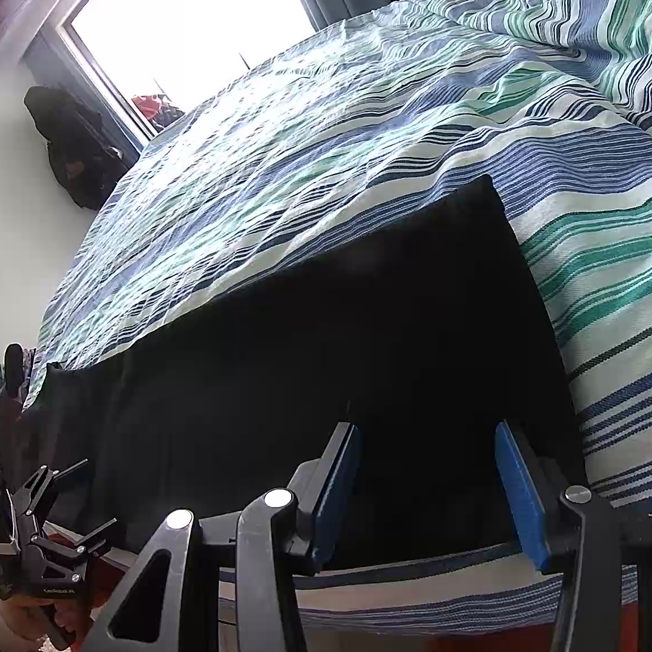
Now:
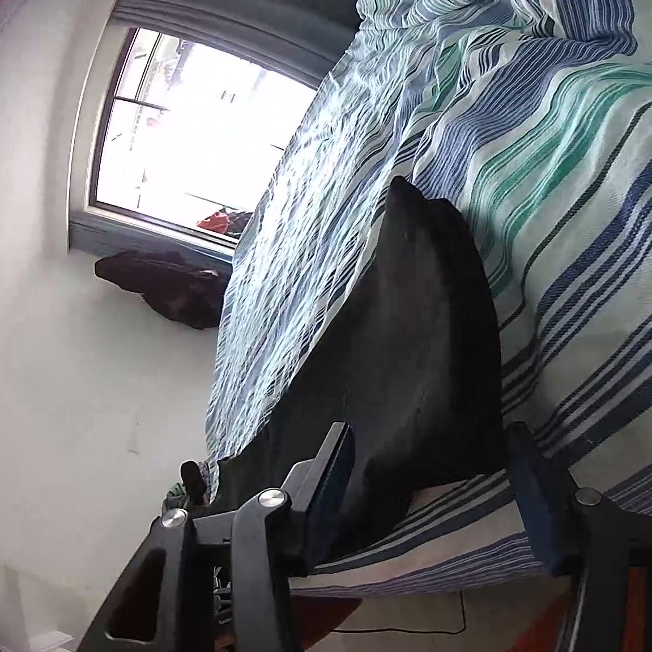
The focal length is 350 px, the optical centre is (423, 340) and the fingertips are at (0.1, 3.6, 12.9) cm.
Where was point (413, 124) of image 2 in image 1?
[454, 115]
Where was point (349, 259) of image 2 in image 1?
[313, 208]
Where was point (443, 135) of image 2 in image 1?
[508, 148]
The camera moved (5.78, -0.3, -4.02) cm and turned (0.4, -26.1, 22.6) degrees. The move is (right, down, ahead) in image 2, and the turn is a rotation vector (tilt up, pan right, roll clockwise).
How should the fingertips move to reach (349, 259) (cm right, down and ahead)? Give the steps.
In image 1: (313, 208)
Lens distortion: too large to triangulate
Depth ≈ 27.4 cm
Right of the camera ≈ -6.0 cm
Down from the camera ≈ -6.6 cm
From the fingertips = (right, down, depth) - fingertips = (-6.0, -6.6, 27.4) - (0.1, 3.6, 12.9) = (-6.1, -10.2, 14.5) cm
If I closed now, would that point be between the fingertips? no
